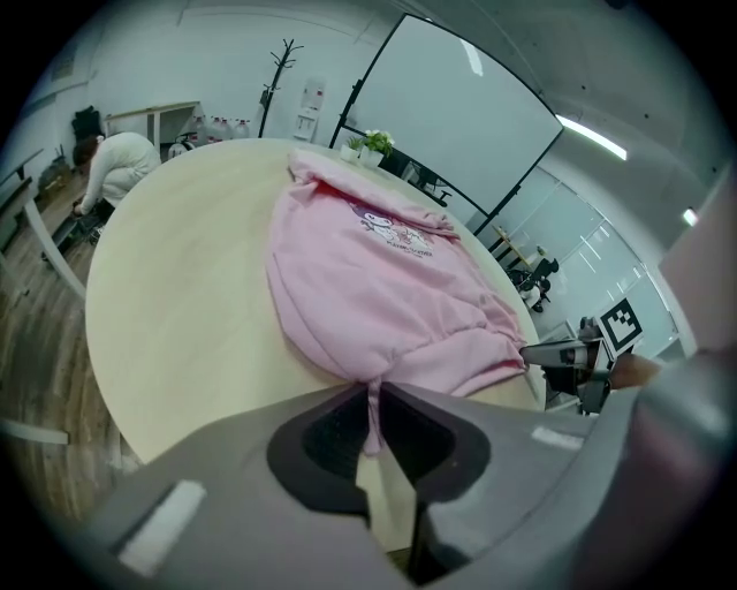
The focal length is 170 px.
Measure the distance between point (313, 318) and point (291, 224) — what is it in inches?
4.39

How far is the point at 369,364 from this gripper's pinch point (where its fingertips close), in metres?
0.013

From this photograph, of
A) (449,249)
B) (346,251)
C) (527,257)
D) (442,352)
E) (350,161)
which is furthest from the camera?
(527,257)

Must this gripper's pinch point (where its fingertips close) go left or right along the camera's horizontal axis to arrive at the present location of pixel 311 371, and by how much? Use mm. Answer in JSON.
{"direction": "left", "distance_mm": 49}

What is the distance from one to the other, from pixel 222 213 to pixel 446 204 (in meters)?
3.393

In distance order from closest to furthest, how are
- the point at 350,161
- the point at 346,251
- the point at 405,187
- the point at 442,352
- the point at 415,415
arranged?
the point at 415,415, the point at 442,352, the point at 346,251, the point at 350,161, the point at 405,187

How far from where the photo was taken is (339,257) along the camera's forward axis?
165 millimetres

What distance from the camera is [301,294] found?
127 millimetres

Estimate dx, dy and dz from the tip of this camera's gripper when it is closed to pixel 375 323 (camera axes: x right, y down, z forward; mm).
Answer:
(-4, -34, 21)

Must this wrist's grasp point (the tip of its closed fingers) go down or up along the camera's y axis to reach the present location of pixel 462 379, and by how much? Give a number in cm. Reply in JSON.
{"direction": "down", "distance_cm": 2.1}

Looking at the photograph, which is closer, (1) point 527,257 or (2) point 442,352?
(2) point 442,352

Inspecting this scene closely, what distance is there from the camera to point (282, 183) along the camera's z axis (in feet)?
0.741

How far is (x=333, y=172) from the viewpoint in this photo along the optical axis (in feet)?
0.816

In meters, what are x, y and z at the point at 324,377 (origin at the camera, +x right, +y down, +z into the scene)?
(-0.032, 0.055, 0.112)

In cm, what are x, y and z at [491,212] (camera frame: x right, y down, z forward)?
(87.2, -62.4, 104.3)

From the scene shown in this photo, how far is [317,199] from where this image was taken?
222mm

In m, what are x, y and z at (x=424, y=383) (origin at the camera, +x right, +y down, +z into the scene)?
(0.042, 0.067, 0.126)

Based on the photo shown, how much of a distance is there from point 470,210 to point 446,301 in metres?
4.746

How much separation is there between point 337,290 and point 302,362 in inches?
2.28

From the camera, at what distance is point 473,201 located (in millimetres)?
1025

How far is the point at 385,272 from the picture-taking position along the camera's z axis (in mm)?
186

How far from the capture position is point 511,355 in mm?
186

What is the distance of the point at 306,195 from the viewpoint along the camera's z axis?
0.201 metres

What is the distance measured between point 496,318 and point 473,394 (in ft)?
0.419

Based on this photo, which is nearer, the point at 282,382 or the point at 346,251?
the point at 282,382

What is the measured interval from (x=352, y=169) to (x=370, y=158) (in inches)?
6.26
